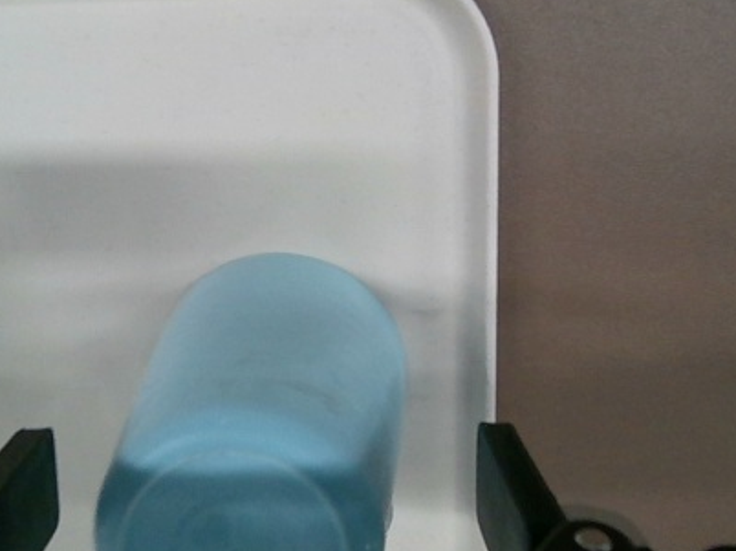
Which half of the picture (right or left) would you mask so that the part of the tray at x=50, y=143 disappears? left
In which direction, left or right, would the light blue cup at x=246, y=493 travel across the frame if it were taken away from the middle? left
